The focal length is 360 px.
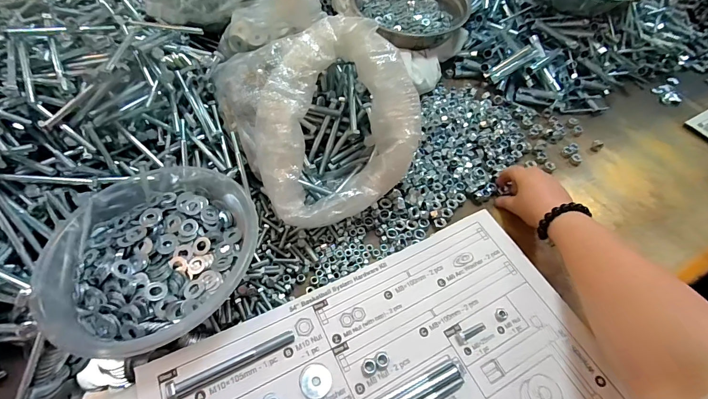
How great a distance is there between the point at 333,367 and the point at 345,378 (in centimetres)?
1.4

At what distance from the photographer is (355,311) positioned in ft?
1.206

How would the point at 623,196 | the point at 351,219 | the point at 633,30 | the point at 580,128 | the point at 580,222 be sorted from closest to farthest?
the point at 580,222 < the point at 351,219 < the point at 623,196 < the point at 580,128 < the point at 633,30

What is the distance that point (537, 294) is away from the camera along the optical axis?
0.378 m

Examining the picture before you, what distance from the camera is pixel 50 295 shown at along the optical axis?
33.9 cm

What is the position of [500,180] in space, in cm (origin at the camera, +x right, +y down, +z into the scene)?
(20.8, -2.7, 50.3)

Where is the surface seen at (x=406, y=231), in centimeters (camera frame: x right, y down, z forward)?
(6.6, 4.0, 45.5)

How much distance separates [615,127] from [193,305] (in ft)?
2.356

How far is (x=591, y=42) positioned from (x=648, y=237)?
1.226 feet

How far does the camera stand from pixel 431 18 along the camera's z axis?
26.64 inches

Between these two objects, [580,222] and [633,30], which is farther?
[633,30]

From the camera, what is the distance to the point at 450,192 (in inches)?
19.44

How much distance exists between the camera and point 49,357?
32.8 centimetres

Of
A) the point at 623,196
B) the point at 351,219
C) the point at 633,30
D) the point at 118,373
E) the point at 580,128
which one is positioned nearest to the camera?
the point at 118,373

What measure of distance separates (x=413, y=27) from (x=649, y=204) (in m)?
0.479

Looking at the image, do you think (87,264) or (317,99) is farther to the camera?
(317,99)

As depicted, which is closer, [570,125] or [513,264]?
[513,264]

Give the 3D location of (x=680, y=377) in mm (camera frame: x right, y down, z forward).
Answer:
(222, 121, 245)

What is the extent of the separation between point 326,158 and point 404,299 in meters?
0.213

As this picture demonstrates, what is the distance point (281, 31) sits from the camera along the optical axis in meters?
0.526

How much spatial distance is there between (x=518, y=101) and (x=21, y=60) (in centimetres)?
69.6

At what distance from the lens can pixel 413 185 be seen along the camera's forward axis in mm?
484

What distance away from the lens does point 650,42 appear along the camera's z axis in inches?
27.05
